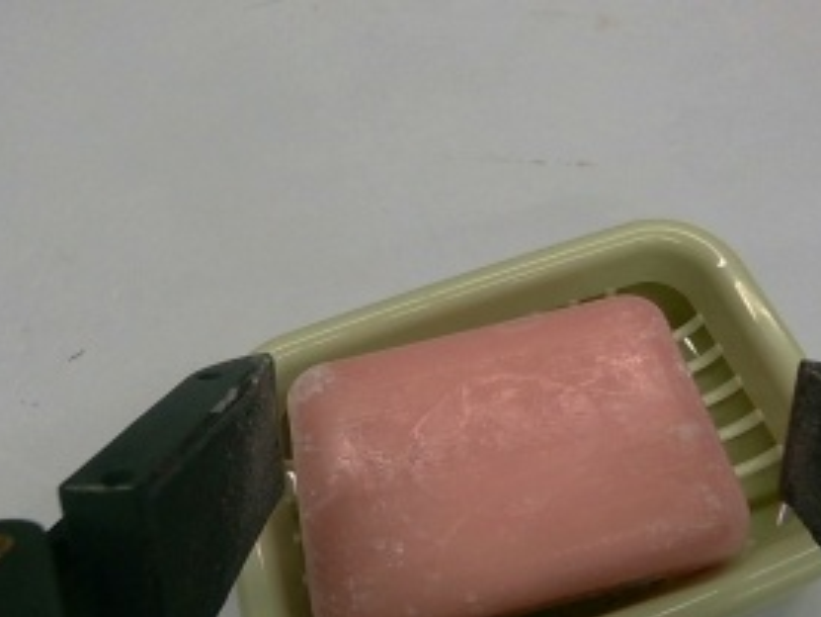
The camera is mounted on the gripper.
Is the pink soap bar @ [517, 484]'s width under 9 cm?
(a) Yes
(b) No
a
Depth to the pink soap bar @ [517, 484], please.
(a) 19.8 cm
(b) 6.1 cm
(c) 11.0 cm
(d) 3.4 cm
c
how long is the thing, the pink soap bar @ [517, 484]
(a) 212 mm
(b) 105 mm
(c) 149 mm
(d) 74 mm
d
